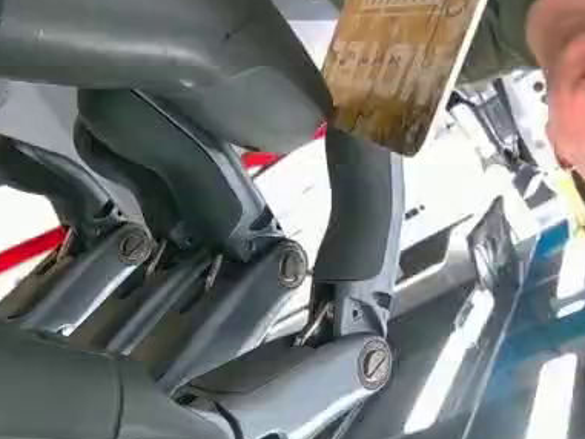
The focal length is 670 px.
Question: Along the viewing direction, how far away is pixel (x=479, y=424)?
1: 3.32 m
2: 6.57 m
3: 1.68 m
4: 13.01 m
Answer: 1

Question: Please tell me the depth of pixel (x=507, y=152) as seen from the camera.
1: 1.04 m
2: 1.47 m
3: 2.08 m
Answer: 3

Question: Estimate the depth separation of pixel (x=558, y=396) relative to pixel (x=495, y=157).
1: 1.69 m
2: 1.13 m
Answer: 2

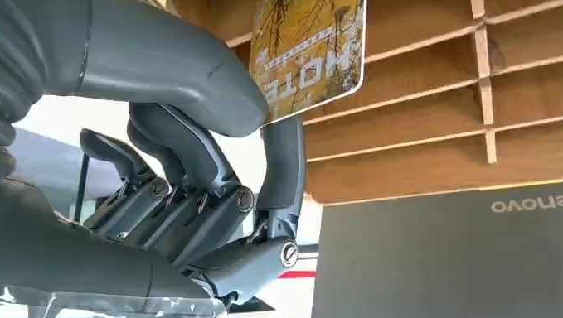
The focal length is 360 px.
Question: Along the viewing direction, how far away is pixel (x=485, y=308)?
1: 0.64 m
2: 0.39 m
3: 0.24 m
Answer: 3

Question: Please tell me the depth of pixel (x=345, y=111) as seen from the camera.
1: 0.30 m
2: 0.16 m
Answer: 2

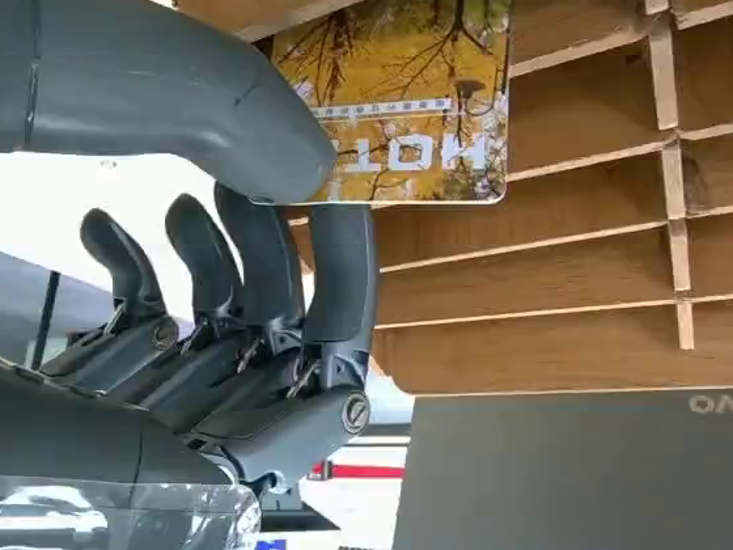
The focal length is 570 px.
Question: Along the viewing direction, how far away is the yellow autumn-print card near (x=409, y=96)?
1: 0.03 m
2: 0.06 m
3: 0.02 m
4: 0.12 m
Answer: 4

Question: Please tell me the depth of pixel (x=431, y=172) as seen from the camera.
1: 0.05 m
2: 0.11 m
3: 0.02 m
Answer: 2

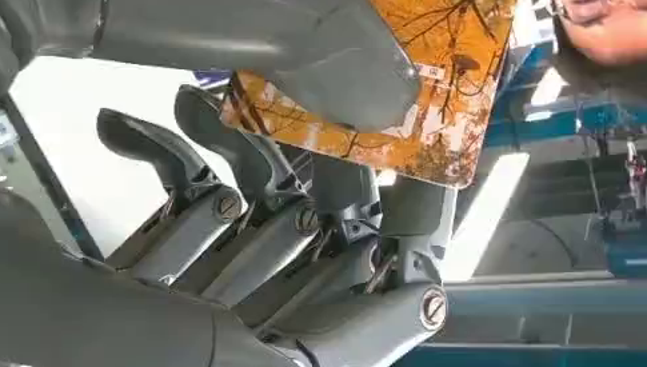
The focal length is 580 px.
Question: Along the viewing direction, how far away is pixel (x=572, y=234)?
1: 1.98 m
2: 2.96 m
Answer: 2

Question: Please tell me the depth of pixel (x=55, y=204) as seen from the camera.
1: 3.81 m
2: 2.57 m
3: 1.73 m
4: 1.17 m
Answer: 1

